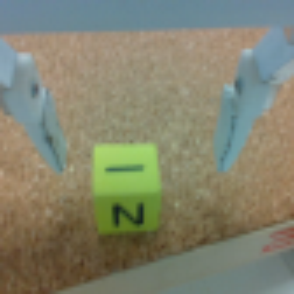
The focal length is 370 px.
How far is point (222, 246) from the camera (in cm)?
21.7
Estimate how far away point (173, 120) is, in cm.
27.8
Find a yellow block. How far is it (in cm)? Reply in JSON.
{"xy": [127, 187], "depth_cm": 18.6}
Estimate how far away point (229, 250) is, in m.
0.22
